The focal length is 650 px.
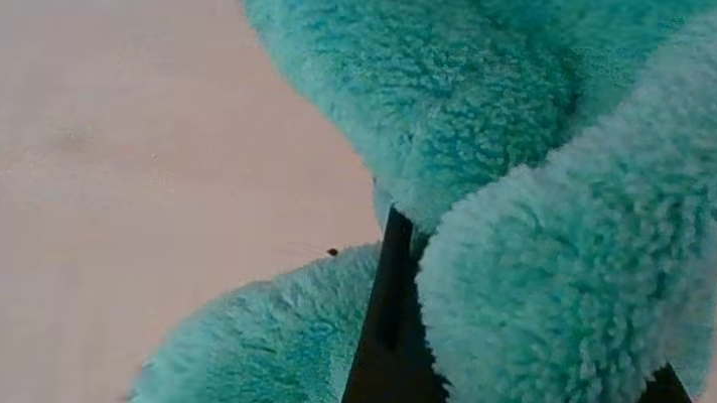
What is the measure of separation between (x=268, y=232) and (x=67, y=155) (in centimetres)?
12.7

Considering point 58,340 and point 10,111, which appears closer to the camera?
point 58,340

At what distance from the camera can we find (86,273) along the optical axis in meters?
0.358

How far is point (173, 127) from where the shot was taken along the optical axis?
419mm

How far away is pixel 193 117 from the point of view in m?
0.425

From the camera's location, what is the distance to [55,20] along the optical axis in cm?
45.5

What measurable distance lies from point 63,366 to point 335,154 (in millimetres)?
188

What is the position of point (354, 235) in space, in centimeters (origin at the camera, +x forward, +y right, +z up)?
(38.5, -0.1, -1.9)

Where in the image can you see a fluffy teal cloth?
(552, 74)

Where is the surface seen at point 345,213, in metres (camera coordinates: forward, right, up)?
(0.394, -0.006, -0.007)

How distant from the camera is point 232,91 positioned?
44.1 cm

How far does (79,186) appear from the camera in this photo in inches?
15.29

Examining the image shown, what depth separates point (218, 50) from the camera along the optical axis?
461 mm

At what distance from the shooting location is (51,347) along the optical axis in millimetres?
334

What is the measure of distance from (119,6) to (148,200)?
0.166 metres

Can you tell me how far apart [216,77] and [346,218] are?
140mm
